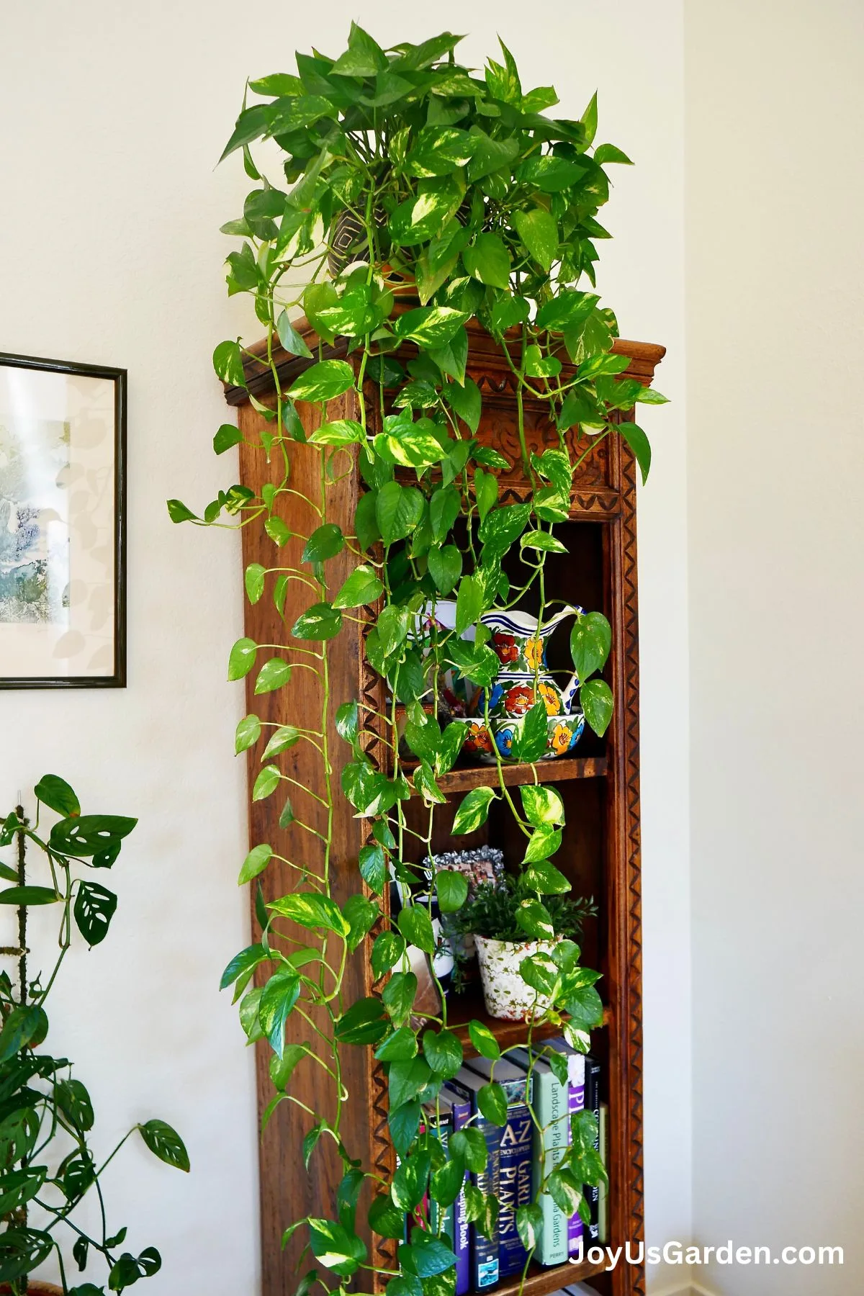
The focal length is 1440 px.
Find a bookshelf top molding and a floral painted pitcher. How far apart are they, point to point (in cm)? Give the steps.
Bookshelf top molding: at (478, 358), depth ~ 179.2 cm
Floral painted pitcher: at (523, 688), depth ~ 192.3 cm
Gap across the image ~ 41.9 cm
Depth gap = 192.3 - 179.2 = 13.1 cm
Straight-line distance = sqrt(gap across the image**2 + depth gap**2) = sqrt(41.9**2 + 13.1**2) = 43.9 cm
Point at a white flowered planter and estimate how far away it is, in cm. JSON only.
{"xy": [509, 978], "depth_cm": 191.4}
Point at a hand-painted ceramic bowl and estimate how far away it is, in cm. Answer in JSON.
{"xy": [509, 732], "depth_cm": 189.4}
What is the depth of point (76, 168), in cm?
195.0
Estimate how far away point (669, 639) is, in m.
2.586
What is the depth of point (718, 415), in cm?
252.3
